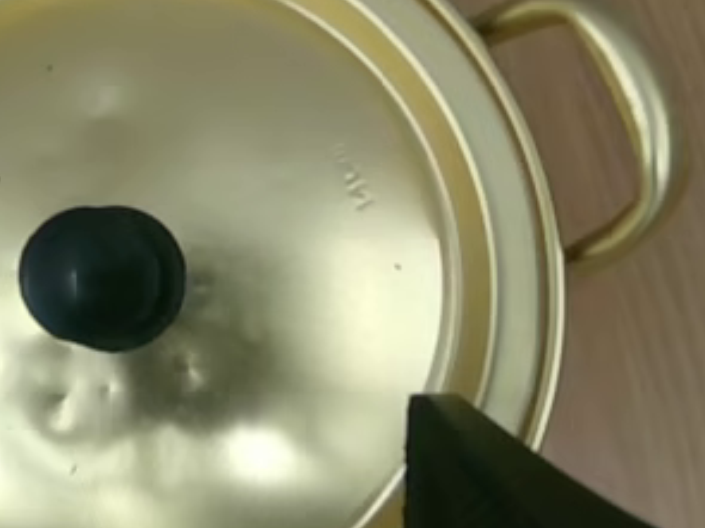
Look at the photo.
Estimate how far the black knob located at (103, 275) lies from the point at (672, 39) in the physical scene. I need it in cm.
~18.0 cm
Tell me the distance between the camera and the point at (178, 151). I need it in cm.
~18.0 cm
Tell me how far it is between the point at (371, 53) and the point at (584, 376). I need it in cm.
~11.5 cm
